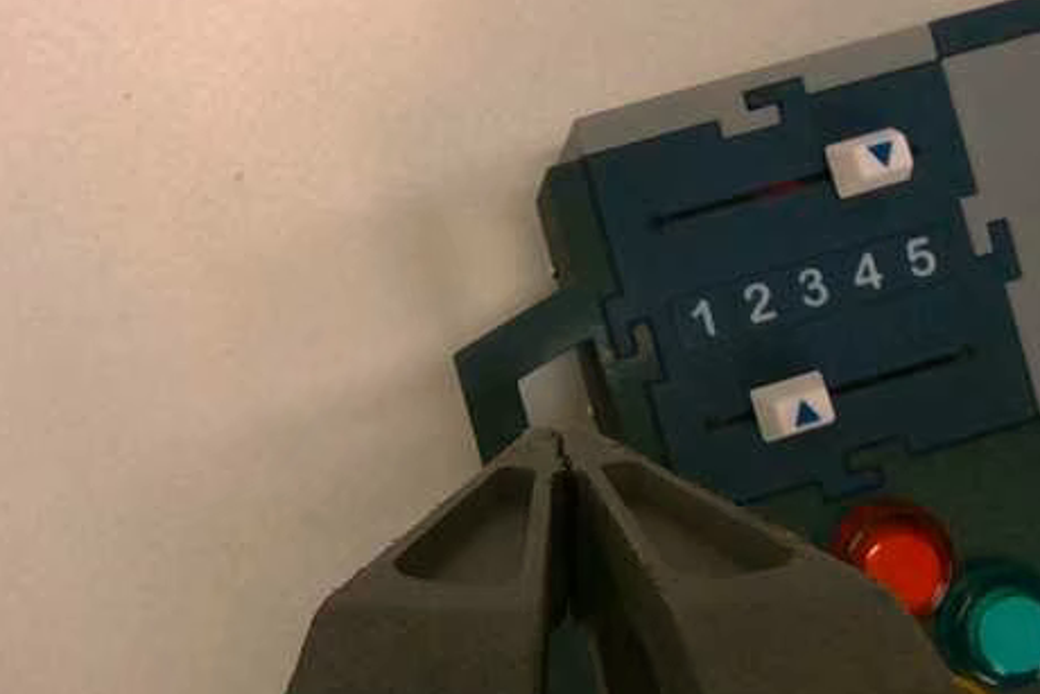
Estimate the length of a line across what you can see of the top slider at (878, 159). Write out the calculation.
Actual size: about 2.0 cm
Endpoints: (830, 176), (909, 149)
Size in pixels = sqrt((909 - 830)^2 + (176 - 149)^2) = 83 px
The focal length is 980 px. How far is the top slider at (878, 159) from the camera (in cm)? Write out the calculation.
Distance = focal length * actual size / size in pixels = 980 * 2.0 / 83 = 23.6 cm
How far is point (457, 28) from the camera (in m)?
0.346
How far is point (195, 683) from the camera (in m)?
0.342
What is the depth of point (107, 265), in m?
0.345
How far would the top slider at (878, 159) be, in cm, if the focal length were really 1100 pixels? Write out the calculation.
Distance = focal length * actual size / size in pixels = 1100 * 2.0 / 83 = 26.5 cm
